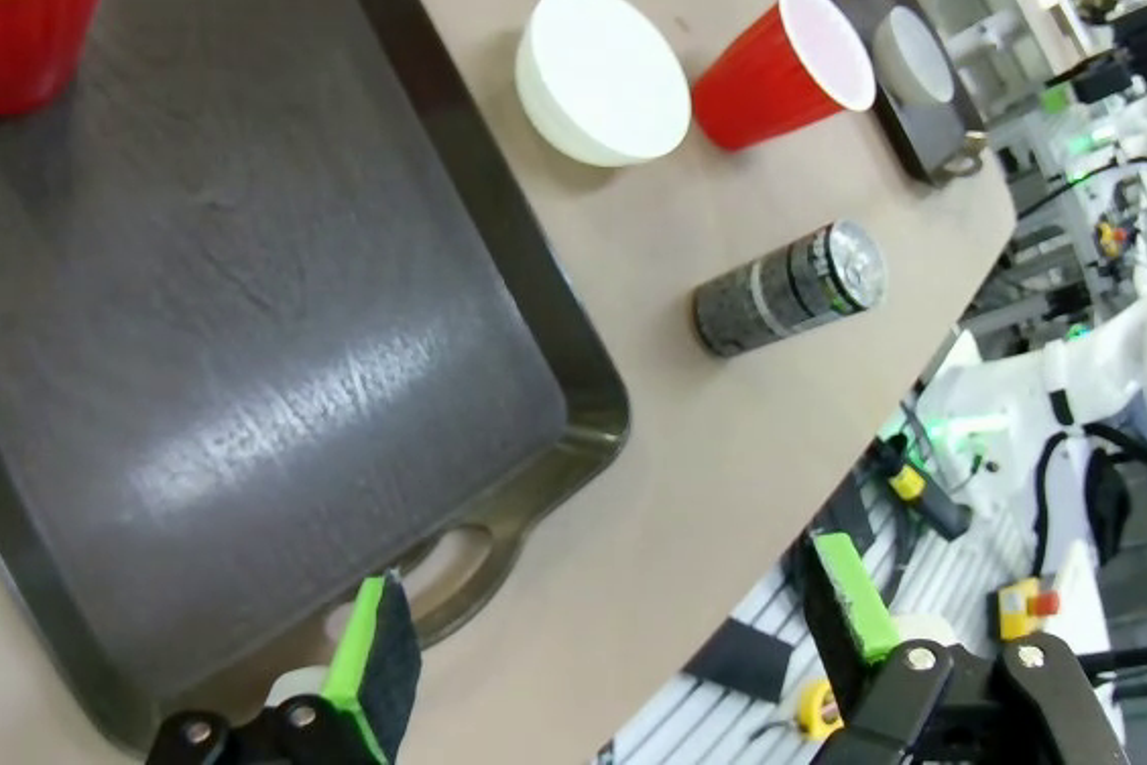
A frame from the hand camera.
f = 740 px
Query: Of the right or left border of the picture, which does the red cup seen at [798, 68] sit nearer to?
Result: right
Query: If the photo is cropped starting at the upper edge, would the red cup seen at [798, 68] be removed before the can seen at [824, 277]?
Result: yes
